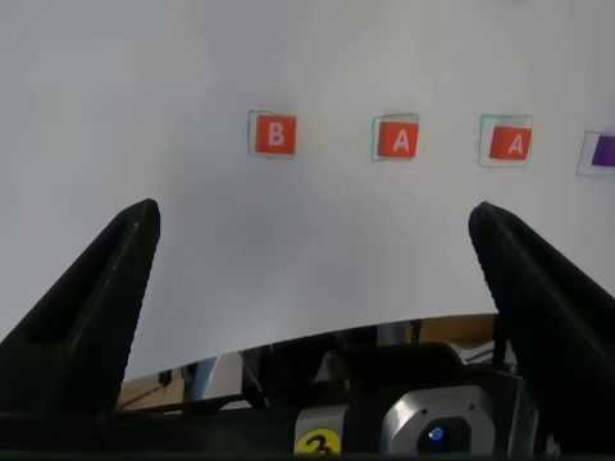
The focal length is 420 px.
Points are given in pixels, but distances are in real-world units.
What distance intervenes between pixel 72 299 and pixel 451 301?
0.42 metres

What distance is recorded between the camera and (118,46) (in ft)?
0.96

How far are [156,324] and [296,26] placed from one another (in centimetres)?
27.8

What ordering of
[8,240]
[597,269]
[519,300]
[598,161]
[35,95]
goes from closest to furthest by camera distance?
[519,300] < [35,95] < [8,240] < [598,161] < [597,269]

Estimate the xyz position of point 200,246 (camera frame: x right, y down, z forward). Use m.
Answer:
(-0.093, 0.014, 0.352)

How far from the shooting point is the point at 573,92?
1.349 ft

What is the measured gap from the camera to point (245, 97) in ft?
1.08

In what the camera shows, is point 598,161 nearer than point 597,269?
Yes

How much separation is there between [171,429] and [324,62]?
1.143ft

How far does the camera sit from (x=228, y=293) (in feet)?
1.22

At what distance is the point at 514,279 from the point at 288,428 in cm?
35.6

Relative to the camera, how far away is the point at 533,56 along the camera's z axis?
1.273 ft

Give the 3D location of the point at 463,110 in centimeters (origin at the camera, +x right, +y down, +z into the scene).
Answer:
(14.0, -10.9, 38.4)

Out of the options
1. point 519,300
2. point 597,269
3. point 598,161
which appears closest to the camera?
point 519,300

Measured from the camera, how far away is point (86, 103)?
29.7cm

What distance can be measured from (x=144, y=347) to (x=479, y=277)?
13.46 inches

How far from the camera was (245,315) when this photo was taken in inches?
15.06

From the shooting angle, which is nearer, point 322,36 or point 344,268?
point 322,36

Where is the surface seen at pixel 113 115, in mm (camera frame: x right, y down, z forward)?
(-148, -87, 305)

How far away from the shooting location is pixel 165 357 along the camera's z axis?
0.37 metres

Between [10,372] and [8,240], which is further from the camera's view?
[8,240]

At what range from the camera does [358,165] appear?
371mm

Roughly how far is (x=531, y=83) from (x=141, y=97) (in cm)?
34.7
